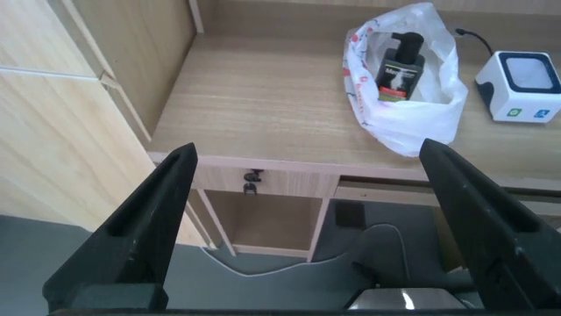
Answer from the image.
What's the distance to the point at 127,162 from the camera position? 574 millimeters
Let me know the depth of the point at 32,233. 1128 millimeters
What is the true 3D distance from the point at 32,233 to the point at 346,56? 1326 millimeters
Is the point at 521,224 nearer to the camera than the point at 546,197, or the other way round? the point at 521,224
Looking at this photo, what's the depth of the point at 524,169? 457 millimeters
